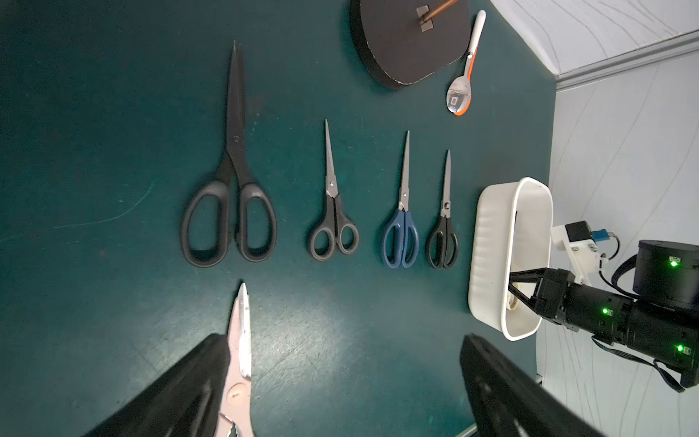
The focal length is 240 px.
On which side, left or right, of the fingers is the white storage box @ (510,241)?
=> right
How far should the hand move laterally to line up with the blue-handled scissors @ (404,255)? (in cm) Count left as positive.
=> -7.6
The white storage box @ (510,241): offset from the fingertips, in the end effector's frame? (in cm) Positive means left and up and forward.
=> -24.5, -11.4, 24.2
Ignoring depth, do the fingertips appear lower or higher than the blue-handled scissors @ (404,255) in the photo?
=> Lower
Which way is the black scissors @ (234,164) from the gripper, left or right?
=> left
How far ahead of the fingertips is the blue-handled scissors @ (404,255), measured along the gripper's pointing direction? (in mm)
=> 195
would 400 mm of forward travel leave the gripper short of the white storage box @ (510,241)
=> No
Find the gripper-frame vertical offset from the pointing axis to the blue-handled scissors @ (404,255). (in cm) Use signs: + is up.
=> -10.3
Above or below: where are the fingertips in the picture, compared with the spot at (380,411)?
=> Above
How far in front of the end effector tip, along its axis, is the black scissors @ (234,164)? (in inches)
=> 5.4
